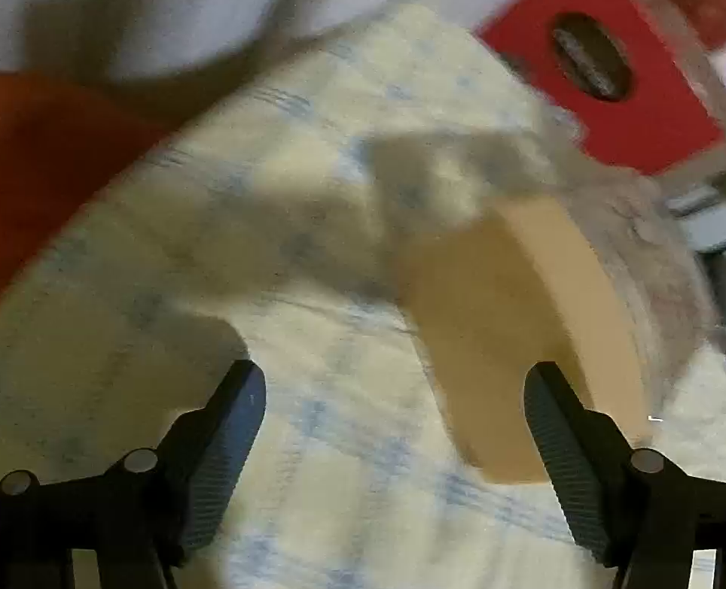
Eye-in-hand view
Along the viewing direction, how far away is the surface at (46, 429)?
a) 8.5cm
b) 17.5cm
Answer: a
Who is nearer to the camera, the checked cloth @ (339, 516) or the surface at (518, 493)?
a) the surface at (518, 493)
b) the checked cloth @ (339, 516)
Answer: b
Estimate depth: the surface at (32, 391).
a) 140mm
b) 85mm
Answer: b
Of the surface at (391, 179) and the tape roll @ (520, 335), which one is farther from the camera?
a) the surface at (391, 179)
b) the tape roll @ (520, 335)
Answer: a
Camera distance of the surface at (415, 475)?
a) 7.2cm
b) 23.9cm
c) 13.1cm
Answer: c
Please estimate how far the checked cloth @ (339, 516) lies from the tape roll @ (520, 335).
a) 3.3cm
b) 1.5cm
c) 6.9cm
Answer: c
